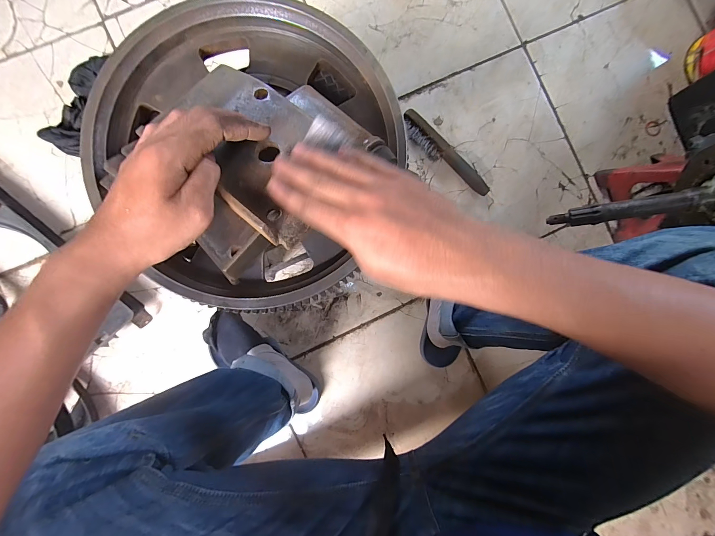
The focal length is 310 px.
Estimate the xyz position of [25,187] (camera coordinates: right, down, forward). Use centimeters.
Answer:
(-66.4, -16.1, 61.1)

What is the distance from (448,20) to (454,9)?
0.026 metres

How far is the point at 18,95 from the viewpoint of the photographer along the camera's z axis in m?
0.619

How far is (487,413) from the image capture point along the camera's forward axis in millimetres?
355

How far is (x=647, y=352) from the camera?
6.76 inches

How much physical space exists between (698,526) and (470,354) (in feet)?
1.973

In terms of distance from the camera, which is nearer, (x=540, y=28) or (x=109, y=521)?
(x=109, y=521)

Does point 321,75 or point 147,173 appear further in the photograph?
point 321,75

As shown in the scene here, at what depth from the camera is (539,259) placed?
7.04 inches

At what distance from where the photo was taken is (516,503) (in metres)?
0.310

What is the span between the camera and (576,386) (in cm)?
27.5

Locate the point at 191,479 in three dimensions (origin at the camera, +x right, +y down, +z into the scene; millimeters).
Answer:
(-142, 180, 260)

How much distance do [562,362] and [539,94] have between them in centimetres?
61.6

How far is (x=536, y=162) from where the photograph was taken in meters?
0.664

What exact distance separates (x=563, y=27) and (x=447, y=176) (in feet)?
1.345

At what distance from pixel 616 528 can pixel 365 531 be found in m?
0.717

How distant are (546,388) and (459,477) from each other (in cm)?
14.2

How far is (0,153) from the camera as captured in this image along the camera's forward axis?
1.999ft

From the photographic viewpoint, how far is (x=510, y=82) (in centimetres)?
65.8

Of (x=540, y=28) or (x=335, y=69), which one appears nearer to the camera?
(x=335, y=69)

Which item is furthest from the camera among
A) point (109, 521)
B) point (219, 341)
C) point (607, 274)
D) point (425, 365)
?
point (425, 365)

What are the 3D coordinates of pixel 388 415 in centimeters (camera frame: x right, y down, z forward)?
(6.5, 31.0, 64.5)

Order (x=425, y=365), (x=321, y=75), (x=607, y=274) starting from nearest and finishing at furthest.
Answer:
(x=607, y=274) → (x=321, y=75) → (x=425, y=365)
